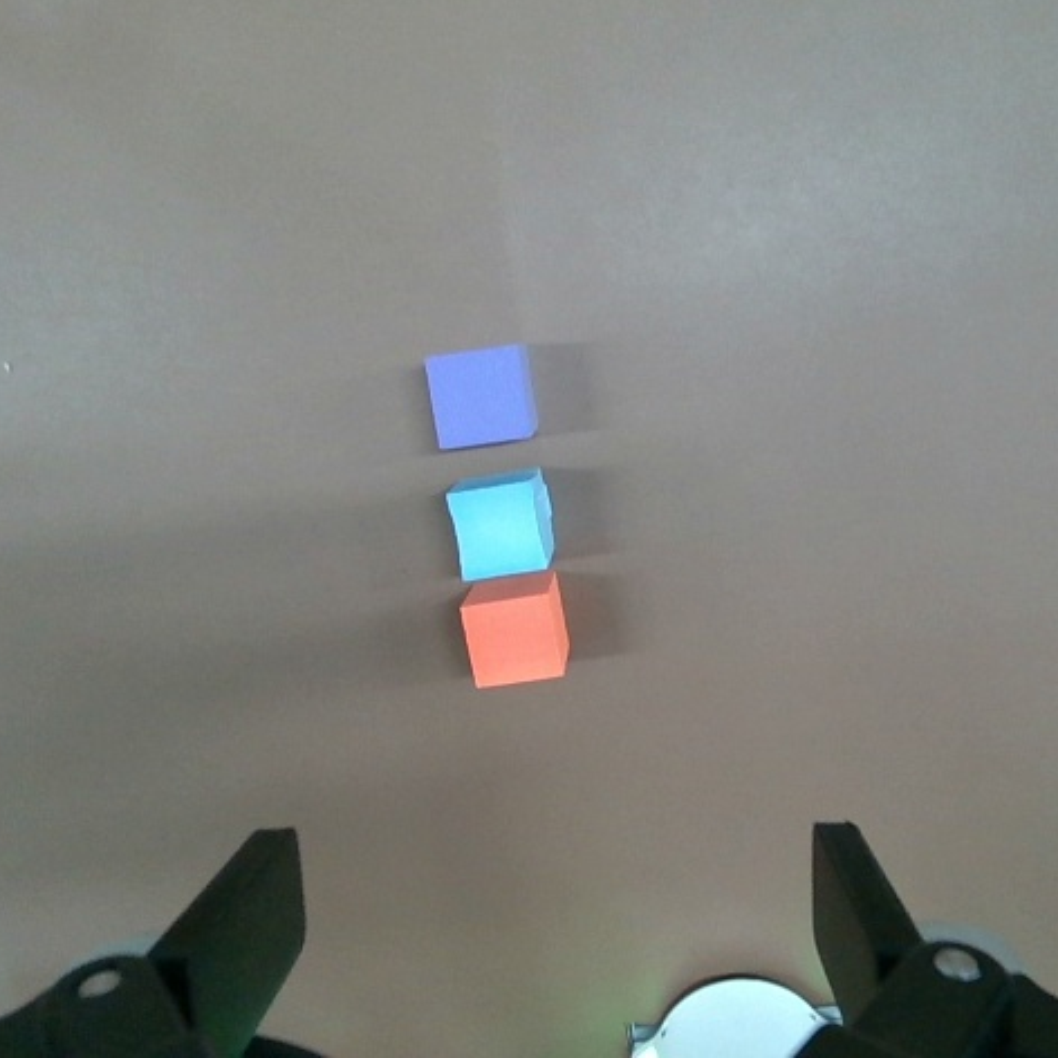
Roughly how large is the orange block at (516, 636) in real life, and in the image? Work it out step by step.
Actual size ≈ 7.3 cm
Edges: (506, 579), (524, 680)
Apparent size = √((524 − 506)² + (680 − 579)²) = 103 px
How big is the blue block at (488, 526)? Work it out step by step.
Actual size ≈ 6.5 cm
Edges: (455, 533), (550, 516)
Apparent size = √((550 − 455)² + (533 − 516)²) = 97 px
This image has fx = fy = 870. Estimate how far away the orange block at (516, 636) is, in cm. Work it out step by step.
Depth = focal length × actual size ÷ apparent size = 870 × 7.3 ÷ 103 = 61.7 cm
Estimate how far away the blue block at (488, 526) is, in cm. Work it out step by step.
Depth = focal length × actual size ÷ apparent size = 870 × 6.5 ÷ 97 = 58.3 cm
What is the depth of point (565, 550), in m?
0.639
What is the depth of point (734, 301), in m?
0.595
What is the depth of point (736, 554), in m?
0.636
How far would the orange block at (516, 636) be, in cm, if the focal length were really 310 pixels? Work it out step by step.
Depth = focal length × actual size ÷ apparent size = 310 × 7.3 ÷ 103 = 22.0 cm
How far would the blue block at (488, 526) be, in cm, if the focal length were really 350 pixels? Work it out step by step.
Depth = focal length × actual size ÷ apparent size = 350 × 6.5 ÷ 97 = 23.5 cm
